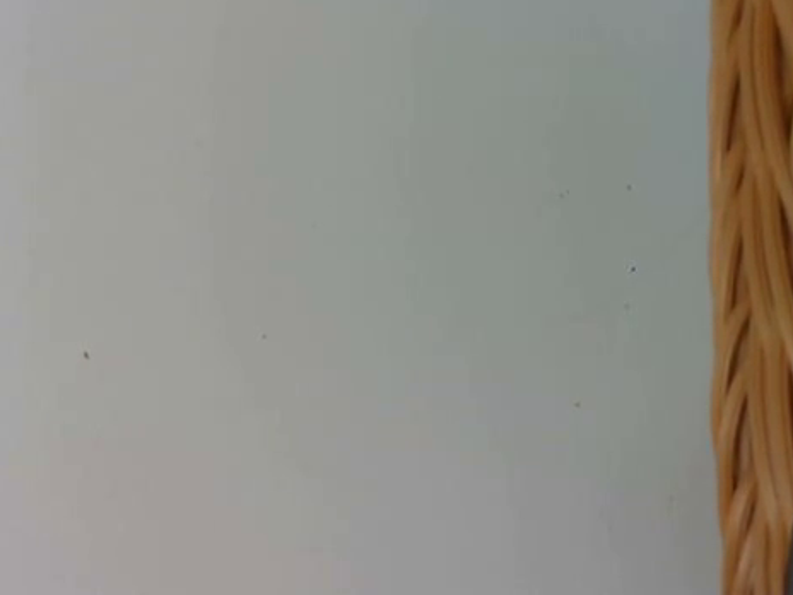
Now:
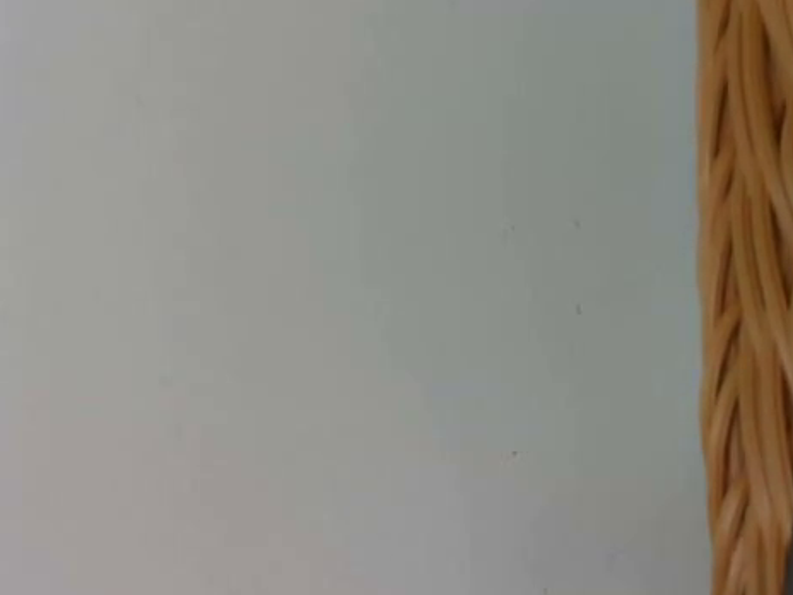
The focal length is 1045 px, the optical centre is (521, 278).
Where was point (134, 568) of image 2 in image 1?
[254, 503]
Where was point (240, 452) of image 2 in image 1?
[341, 402]
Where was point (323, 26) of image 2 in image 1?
[402, 22]
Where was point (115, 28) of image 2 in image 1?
[221, 31]
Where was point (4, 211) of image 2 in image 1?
[134, 194]
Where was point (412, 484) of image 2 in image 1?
[493, 431]
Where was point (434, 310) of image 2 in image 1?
[508, 274]
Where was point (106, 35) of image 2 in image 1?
[214, 37]
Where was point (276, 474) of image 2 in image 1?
[373, 422]
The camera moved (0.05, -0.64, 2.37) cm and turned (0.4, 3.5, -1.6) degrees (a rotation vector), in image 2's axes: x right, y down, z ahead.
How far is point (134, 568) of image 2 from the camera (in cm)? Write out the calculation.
In image 1: (254, 503)
Lens distortion: small
Corrected for the turn = (254, 503) rotated by (-0.4, -3.5, 1.6) degrees = (178, 506)
Parallax in y = 506 − 568 = -62 px
Pixels from centre = 506 − 278 = 228 px
Depth = (focal length × move down − pixels from centre × move ahead) / parallax = (1045 × (-0.64) − 228 × 2.37) / (-62) = (-668.8 − 540.36) / (-62) = -1209.16 / (-62) = 19.5 cm
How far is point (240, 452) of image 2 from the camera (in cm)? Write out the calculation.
In image 1: (341, 402)
Lens distortion: small
Corrected for the turn = (341, 402) rotated by (-0.4, -3.5, 1.6) degrees = (271, 405)
Parallax in y = 405 − 452 = -47 px
Pixels from centre = 405 − 278 = 127 px
Depth = (focal length × move down − pixels from centre × move ahead) / parallax = (1045 × (-0.64) − 127 × 2.37) / (-47) = (-668.8 − 300.99) / (-47) = -969.79 / (-47) = 20.6 cm
